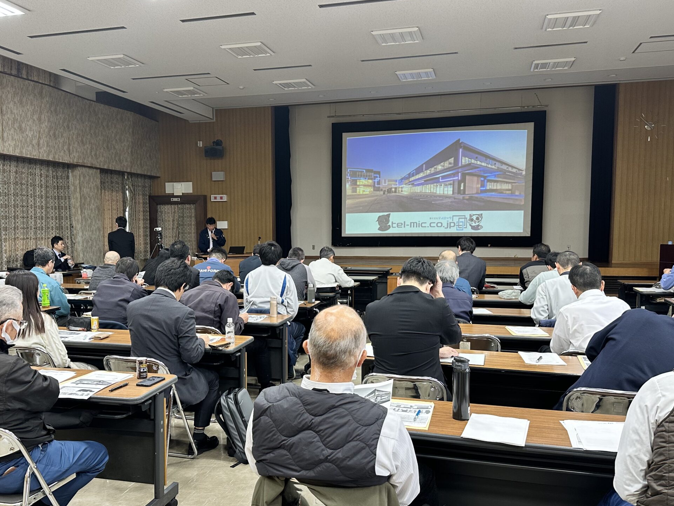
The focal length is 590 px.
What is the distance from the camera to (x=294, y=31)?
7.07 meters

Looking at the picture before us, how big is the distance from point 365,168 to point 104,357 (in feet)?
31.5

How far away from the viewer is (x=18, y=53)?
24.6 ft

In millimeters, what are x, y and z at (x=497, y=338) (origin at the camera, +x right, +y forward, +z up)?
(1177, 4371, -634)

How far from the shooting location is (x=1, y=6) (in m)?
5.86

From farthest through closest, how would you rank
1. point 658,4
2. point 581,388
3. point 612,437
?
point 658,4 > point 581,388 > point 612,437

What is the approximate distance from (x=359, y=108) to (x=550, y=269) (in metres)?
6.67

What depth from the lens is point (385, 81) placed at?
32.2 feet

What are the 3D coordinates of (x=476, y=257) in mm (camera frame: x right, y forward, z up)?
(1750, 7540, -69)

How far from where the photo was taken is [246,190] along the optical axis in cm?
1297

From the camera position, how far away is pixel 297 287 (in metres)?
6.89

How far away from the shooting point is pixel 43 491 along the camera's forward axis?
2450 mm

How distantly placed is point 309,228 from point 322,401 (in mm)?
11406

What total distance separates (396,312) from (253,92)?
25.7ft

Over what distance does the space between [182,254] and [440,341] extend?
382cm

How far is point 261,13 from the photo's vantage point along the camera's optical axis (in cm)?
641

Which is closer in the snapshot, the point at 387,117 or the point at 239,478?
the point at 239,478

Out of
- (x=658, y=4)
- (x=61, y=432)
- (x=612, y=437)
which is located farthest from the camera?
(x=658, y=4)

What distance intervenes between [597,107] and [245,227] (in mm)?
7411

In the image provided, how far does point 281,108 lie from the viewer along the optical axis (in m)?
12.7

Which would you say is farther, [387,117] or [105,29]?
[387,117]

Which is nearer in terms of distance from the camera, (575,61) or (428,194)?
(575,61)

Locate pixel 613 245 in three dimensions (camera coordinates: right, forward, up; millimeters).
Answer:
(5270, 11631, 121)
